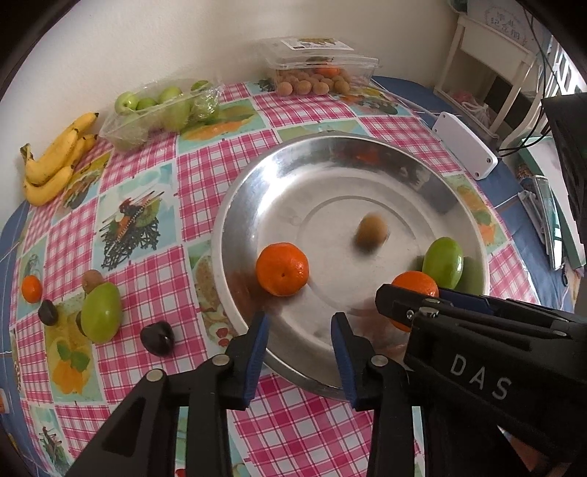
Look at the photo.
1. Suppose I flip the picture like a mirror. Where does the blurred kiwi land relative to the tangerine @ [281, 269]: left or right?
left
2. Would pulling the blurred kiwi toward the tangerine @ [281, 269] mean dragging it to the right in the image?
no
